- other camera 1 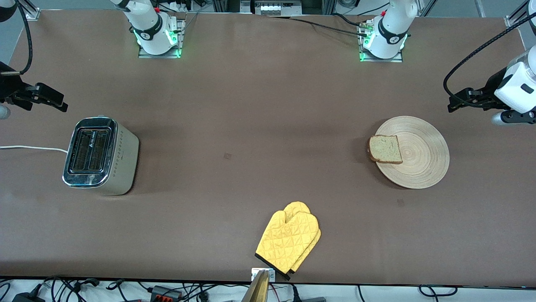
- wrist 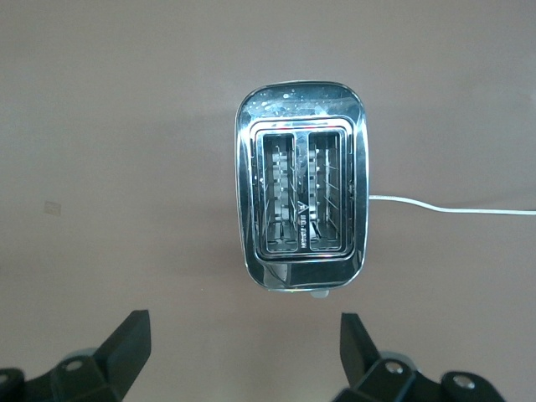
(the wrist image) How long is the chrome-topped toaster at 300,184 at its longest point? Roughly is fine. 25 cm.
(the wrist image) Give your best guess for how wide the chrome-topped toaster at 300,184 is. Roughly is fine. 15 cm.
